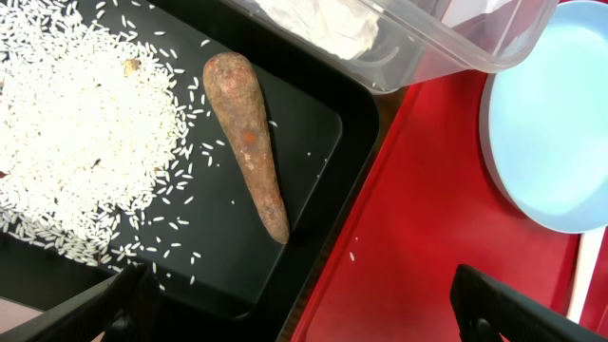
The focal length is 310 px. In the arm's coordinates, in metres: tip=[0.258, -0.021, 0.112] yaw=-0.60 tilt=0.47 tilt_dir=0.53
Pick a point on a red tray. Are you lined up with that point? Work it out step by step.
Red tray: at (433, 221)
Spot straight below the gripper: (267, 218)
Gap right in the image ~ 0.134 m
Gap up in the image ~ -0.009 m
Image right, in the arm's axes = (cos(yaw), sin(yaw)) = (cos(-0.60), sin(-0.60)) = (0.825, -0.565)
Image up, in the arm's axes = (-sin(yaw), cos(yaw)) = (0.565, 0.825)
Move = gap right * image right + gap up * image up = 0.134 * (0.825, -0.565) + (-0.009) * (0.565, 0.825) = (0.105, -0.083) m
Goal = tip + move = (0.258, -0.021) + (0.105, -0.083) = (0.363, -0.104) m
Length of the move = sqrt(0.105**2 + (-0.083)**2) = 0.134 m
Lined up (within 0.02 m)? 0.134 >= 0.02, so no
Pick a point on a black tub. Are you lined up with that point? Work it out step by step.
Black tub: at (233, 308)
Spot straight below the gripper: (267, 218)
Gap right in the image ~ -0.022 m
Gap up in the image ~ -0.066 m
Image right, in the arm's axes = (cos(yaw), sin(yaw)) = (cos(-0.60), sin(-0.60)) = (0.825, -0.565)
Image up, in the arm's axes = (-sin(yaw), cos(yaw)) = (0.565, 0.825)
Move = gap right * image right + gap up * image up = -0.022 * (0.825, -0.565) + (-0.066) * (0.565, 0.825) = (-0.055, -0.042) m
Goal = tip + move = (0.258, -0.021) + (-0.055, -0.042) = (0.203, -0.063) m
Length of the move = sqrt((-0.055)**2 + (-0.042)**2) = 0.069 m
Lined up (within 0.02 m)? 0.069 >= 0.02, so no
